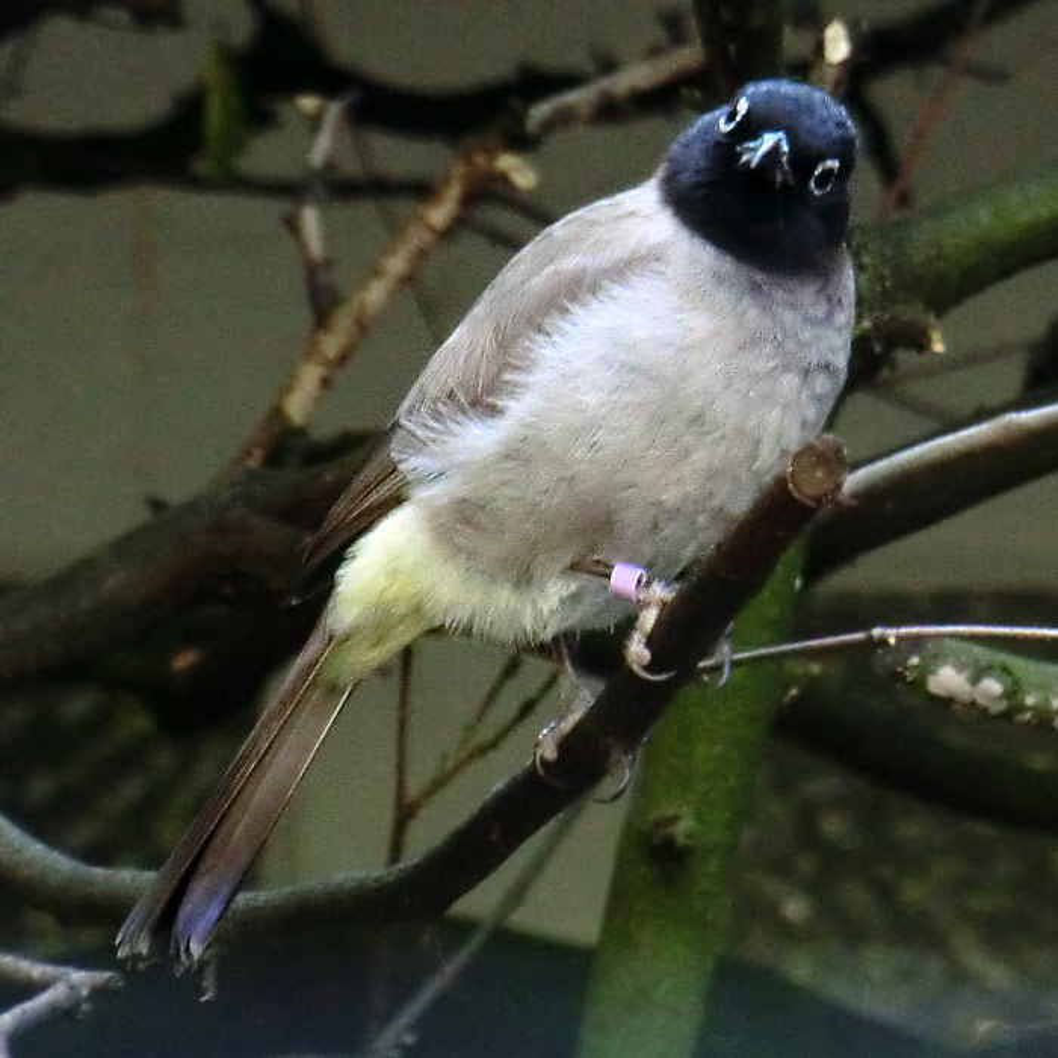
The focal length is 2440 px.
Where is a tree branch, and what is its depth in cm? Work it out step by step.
Pixel: (933, 482)
Endpoints: (809, 546), (1057, 422)
Size in the image = √((1057 - 809)² + (546 - 422)²) = 277 px
True size ≈ 5.3 cm
Depth = focal length · true size / size in the image = 2440 · 5.3 / 277 = 46.7 cm
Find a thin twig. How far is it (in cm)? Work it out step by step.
Pixel: (433, 230)
Endpoints: (228, 470), (691, 49)
Size in the image = √((691 - 228)² + (470 - 49)²) = 626 px
True size ≈ 13.1 cm
Depth = focal length · true size / size in the image = 2440 · 13.1 / 626 = 51.1 cm
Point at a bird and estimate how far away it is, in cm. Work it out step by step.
Pixel: (564, 442)
Endpoints: (117, 943), (848, 115)
Size in the image = √((848 - 117)² + (943 - 115)²) = 1105 px
True size ≈ 18.1 cm
Depth = focal length · true size / size in the image = 2440 · 18.1 / 1105 = 40.0 cm
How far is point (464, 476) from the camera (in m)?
0.402
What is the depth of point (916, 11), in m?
0.567
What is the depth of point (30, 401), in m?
0.599
